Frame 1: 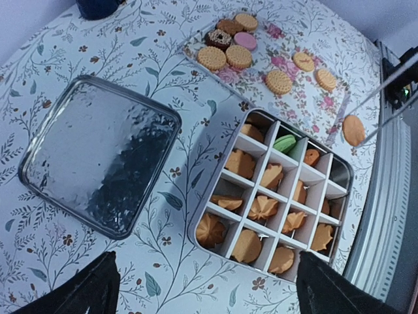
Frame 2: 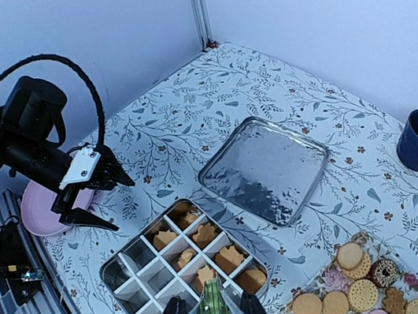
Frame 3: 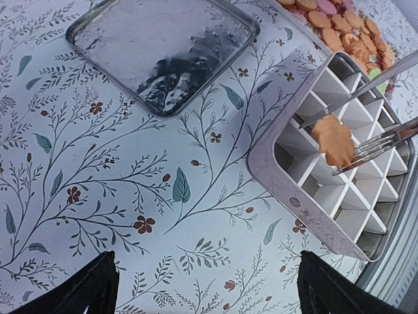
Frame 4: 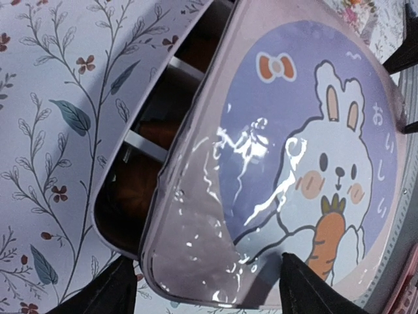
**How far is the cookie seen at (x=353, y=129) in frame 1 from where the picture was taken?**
Around 36.8 cm.

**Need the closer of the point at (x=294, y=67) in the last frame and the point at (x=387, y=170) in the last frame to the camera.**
The point at (x=294, y=67) in the last frame.

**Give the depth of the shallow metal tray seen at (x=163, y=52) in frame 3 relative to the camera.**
It's 22.9 cm away.

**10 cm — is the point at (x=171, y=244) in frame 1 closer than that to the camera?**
no

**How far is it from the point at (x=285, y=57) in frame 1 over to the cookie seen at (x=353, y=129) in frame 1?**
About 19.5 cm.

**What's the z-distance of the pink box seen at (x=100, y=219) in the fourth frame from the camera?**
I'd say 8.6 cm.

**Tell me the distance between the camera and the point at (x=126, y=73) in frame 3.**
Maybe 21.7 cm.

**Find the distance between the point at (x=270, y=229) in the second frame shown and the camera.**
40.0 cm.

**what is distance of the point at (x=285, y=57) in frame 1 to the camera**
It's 38.5 cm away.

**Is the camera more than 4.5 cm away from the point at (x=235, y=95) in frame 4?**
yes

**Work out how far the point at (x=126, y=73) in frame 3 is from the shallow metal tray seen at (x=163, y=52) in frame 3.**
Close to 4.8 cm.

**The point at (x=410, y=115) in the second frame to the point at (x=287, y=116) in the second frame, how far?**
Approximately 25.0 cm.

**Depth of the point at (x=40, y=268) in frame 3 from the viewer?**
About 16.4 cm.

